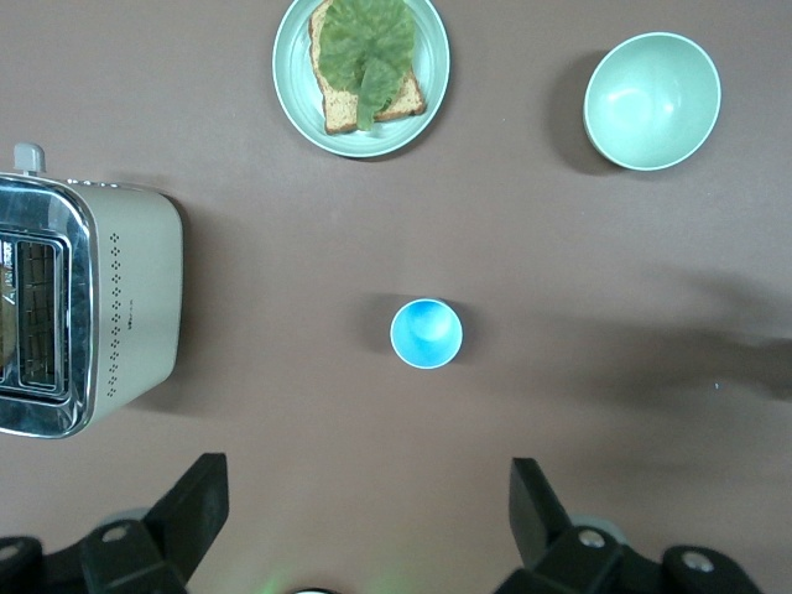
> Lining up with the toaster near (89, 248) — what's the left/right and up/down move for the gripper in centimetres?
The lateral and vertical move bringing the gripper in line with the toaster near (89, 248) is 27.3 cm to the left and 8.8 cm up.
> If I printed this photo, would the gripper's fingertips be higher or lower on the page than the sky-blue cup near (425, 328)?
In the photo, the gripper's fingertips appear lower than the sky-blue cup near (425, 328).
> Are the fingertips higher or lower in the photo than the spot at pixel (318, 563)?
The fingertips are higher in the photo.
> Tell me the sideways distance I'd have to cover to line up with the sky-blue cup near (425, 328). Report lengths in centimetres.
Compared with the fingertips, the sky-blue cup near (425, 328) sits off to the side by 4.1 cm to the right.
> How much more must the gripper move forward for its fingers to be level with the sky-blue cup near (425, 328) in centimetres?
The approach-axis offset between the TCP and the sky-blue cup near (425, 328) is 43.4 cm.
